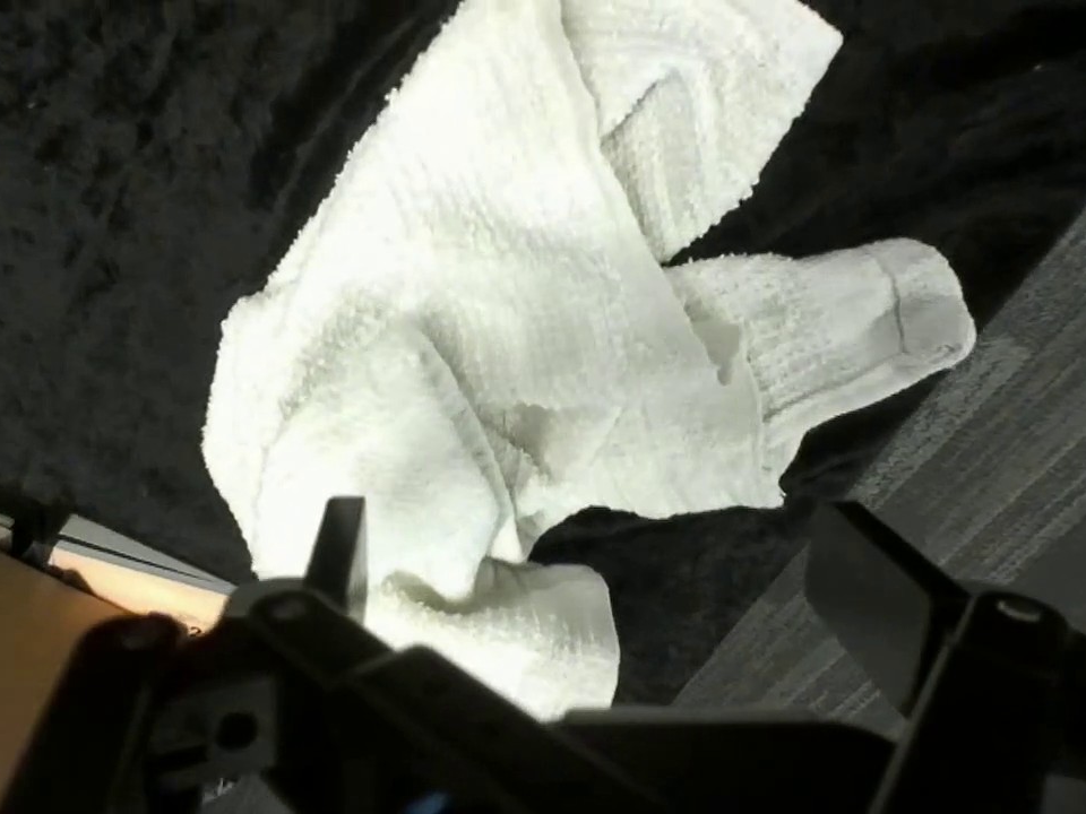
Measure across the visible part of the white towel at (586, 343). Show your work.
Actual size: about 15.6 cm
Endpoints: (373, 126), (744, 505)
Size in pixels = sqrt((744 - 373)^2 + (505 - 126)^2) = 530 px
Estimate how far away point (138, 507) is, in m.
0.321
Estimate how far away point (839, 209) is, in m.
0.241
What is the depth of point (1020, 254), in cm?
24.0
